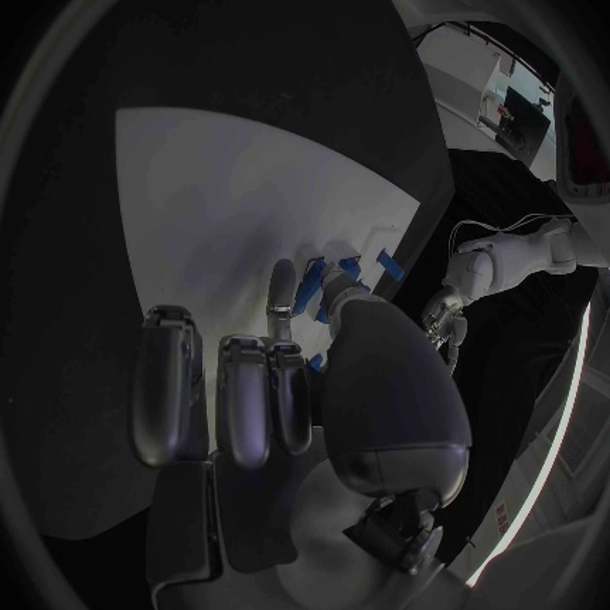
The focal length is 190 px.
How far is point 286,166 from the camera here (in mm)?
109

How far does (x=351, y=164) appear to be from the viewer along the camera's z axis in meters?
0.15

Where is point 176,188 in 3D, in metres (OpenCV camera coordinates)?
(-0.061, -0.045, 0.074)

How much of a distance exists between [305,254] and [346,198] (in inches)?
2.27

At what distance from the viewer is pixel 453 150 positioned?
905 mm

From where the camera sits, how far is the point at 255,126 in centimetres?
8.2

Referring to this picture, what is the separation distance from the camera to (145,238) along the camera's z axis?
0.242 ft

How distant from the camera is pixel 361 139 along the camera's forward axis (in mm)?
135

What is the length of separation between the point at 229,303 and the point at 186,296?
3.8 cm

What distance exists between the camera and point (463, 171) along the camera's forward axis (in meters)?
0.88

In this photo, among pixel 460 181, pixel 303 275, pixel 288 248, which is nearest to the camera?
pixel 288 248

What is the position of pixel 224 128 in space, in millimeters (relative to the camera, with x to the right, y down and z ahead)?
(-39, -69, 73)

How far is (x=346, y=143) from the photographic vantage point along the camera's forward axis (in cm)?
12.8

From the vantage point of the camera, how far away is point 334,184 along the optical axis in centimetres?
14.7

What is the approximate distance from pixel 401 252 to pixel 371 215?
25.5 centimetres

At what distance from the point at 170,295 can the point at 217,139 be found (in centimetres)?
7.5

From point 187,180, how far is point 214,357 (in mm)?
126

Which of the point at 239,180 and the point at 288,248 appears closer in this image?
the point at 239,180

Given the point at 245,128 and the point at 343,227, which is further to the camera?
the point at 343,227

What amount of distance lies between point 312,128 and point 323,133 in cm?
1.2

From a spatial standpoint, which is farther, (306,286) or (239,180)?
(306,286)

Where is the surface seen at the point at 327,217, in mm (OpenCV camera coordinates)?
(20, -64, 166)

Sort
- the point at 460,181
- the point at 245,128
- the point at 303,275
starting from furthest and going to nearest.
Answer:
the point at 460,181 > the point at 303,275 > the point at 245,128
